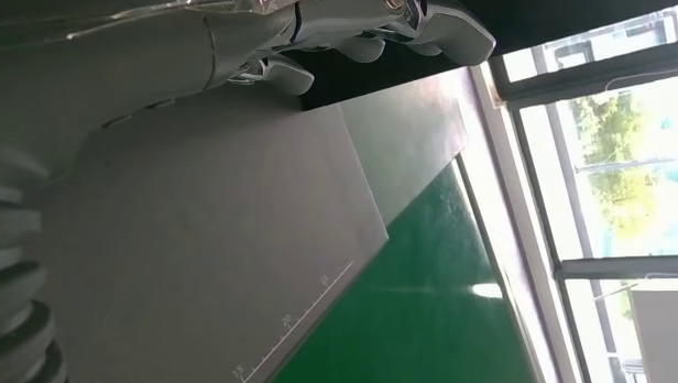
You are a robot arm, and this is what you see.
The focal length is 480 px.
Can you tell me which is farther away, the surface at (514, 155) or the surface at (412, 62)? The surface at (514, 155).
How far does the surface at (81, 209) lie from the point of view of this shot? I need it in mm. 218 millimetres.
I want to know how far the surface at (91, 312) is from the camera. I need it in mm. 216 millimetres.
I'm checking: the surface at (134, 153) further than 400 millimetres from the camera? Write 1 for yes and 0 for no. 0
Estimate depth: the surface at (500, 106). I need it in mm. 2401 millimetres.
